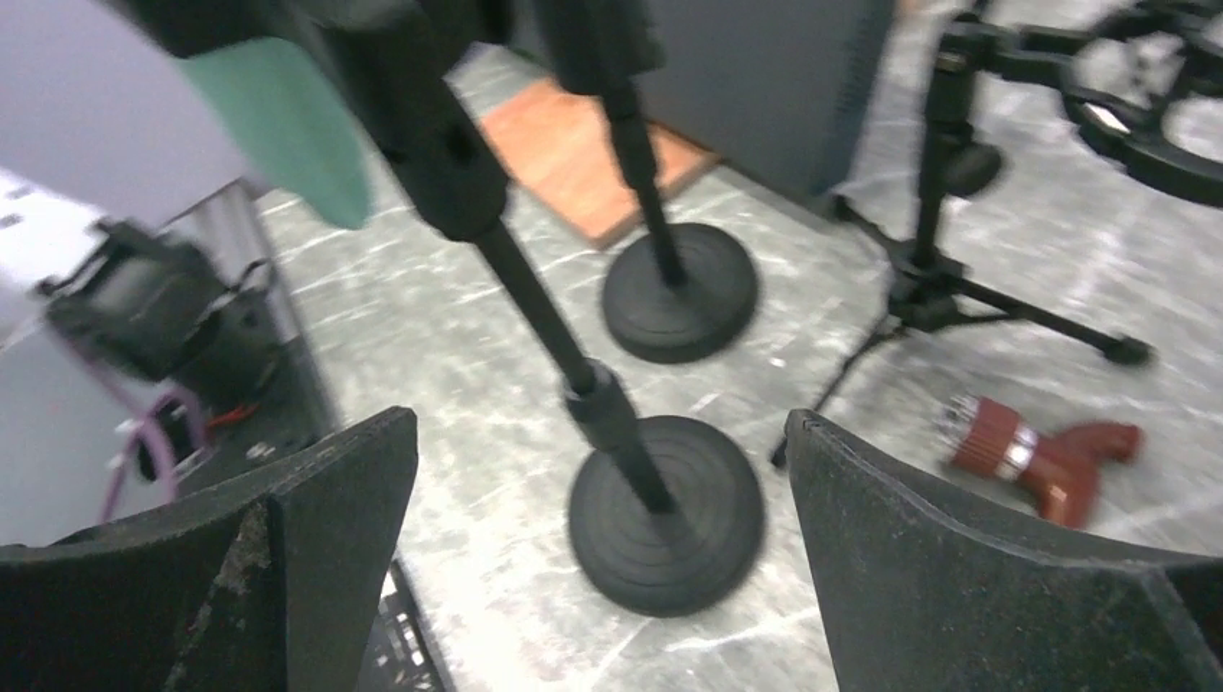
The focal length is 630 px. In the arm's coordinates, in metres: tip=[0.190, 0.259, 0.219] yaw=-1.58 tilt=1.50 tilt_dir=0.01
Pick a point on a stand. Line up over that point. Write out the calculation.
Stand: at (681, 287)
Going straight down, the gripper lands at: (722, 615)
Error right in the image ≈ -0.006 m
Error up in the image ≈ 0.199 m
Image right, in the arm's axes = (cos(yaw), sin(yaw)) = (cos(-1.58), sin(-1.58)) = (-0.009, -1.000)
Image up, in the arm's axes = (-sin(yaw), cos(yaw)) = (1.000, -0.009)
Move = error right · image right + error up · image up = -0.006 · (-0.009, -1.000) + 0.199 · (1.000, -0.009) = (0.199, 0.004) m
New position = tip + move = (0.190, 0.259) + (0.199, 0.004) = (0.389, 0.263) m
Length of the move = √(0.199² + 0.004²) = 0.199 m
Already lined up (within 0.02 m)? 0.199 ≥ 0.02, so no
